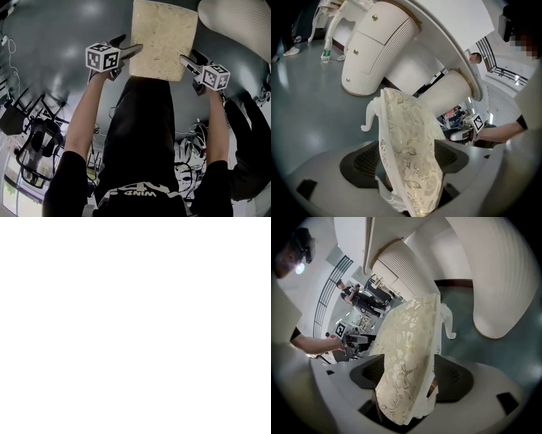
1. Work out how far the spot at pixel (367, 289) is from the camera's viewpoint. (Unit: inches)
About 72.1 inches
2. What's the distance from my viewpoint to the spot at pixel (450, 291), in inches?
About 25.2 inches
3. Which is the closer of the two, the spot at pixel (385, 303) or the spot at pixel (398, 288)?
The spot at pixel (398, 288)
